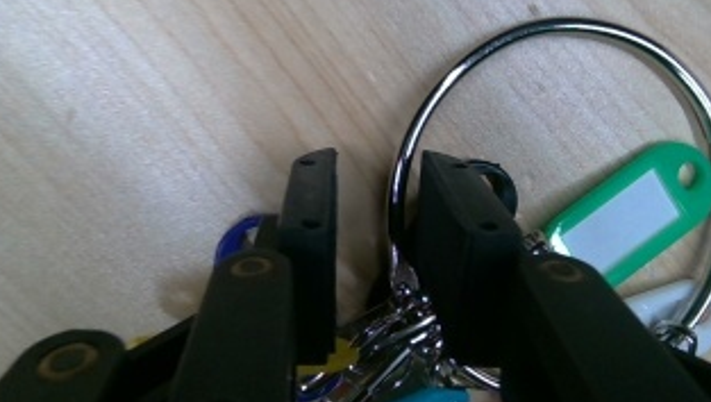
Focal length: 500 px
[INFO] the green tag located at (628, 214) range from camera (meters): 0.118
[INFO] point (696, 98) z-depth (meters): 0.118
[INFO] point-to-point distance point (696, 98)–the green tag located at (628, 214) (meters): 0.032
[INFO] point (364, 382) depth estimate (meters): 0.110
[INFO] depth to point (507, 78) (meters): 0.112
